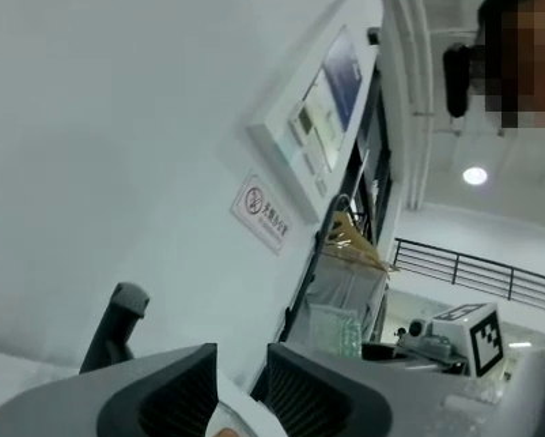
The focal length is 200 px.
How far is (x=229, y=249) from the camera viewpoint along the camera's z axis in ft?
1.50

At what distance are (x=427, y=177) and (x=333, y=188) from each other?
5.75 m

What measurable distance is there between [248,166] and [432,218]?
6.76 meters

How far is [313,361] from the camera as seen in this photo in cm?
7.9

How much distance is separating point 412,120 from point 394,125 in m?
0.37

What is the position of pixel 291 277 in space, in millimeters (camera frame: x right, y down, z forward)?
(68, 199, 689)

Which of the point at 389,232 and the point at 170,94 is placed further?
the point at 389,232

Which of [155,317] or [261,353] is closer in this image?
[155,317]

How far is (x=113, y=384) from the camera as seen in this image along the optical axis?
4.6 centimetres

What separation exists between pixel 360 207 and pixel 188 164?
266.6cm

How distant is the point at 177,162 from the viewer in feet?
1.08

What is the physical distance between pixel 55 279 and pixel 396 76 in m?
4.20

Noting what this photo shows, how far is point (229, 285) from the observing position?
46.8 centimetres

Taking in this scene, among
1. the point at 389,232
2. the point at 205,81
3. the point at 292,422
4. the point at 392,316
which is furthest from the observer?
the point at 392,316

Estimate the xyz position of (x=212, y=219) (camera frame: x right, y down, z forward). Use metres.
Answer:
(-0.122, 0.001, 0.410)

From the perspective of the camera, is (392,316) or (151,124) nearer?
(151,124)

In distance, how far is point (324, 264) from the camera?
43.54 inches

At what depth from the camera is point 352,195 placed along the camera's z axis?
197.6cm

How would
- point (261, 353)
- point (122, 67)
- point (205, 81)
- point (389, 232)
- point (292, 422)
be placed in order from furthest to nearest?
1. point (389, 232)
2. point (261, 353)
3. point (205, 81)
4. point (122, 67)
5. point (292, 422)

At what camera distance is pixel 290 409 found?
0.07m

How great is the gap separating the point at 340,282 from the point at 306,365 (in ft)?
3.38

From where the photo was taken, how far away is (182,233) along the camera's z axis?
35.5cm

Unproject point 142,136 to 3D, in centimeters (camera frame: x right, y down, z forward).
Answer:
(-19.4, -13.1, 27.0)
